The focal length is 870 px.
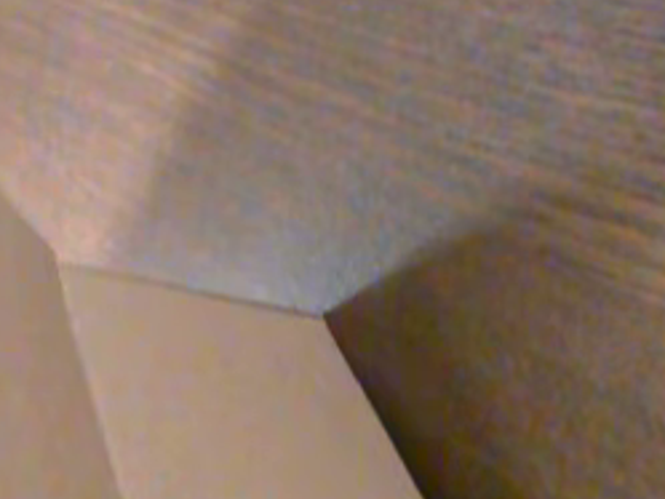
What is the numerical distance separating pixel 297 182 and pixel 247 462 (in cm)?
12.8

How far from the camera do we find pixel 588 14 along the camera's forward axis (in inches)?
9.55

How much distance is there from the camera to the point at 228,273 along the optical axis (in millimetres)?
329

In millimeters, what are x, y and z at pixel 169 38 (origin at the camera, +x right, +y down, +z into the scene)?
(-69, -88, 368)

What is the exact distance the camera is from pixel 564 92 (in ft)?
0.80

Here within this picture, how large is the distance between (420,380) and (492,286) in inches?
1.46

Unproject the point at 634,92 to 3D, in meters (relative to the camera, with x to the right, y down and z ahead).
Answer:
(0.077, -0.040, 0.232)

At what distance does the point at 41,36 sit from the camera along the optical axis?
44.3 centimetres

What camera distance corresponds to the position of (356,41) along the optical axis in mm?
298

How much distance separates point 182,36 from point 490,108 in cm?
15.6

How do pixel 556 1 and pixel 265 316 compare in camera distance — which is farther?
pixel 265 316

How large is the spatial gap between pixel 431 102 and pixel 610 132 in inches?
2.34

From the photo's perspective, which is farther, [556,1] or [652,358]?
[556,1]

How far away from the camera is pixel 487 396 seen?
25.1 cm

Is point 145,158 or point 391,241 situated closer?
point 391,241

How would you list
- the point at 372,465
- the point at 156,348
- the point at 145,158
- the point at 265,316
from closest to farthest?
1. the point at 156,348
2. the point at 372,465
3. the point at 265,316
4. the point at 145,158

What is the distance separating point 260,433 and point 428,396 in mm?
65

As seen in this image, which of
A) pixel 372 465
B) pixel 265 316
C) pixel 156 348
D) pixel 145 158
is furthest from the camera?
pixel 145 158

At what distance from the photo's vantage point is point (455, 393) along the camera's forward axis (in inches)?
10.15

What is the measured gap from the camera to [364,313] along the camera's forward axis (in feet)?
0.93

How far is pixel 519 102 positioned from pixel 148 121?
179 millimetres

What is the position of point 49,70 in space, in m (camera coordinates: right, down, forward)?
(-0.143, -0.090, 0.434)

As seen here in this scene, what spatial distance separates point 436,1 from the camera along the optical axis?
27.7 cm
